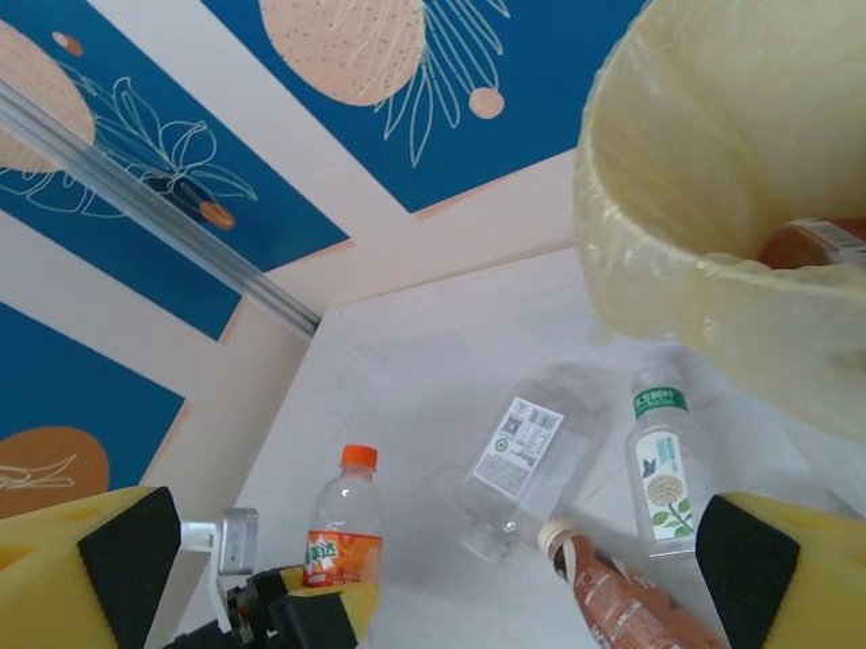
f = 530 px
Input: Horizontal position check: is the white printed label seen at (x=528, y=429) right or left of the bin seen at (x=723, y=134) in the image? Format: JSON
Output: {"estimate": "left"}
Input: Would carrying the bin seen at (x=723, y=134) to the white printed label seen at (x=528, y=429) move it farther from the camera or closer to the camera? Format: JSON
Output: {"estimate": "farther"}
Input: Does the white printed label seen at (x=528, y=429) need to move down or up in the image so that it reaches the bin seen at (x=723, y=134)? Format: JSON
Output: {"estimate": "up"}
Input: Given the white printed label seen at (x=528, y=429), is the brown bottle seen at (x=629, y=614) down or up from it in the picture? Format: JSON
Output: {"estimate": "down"}
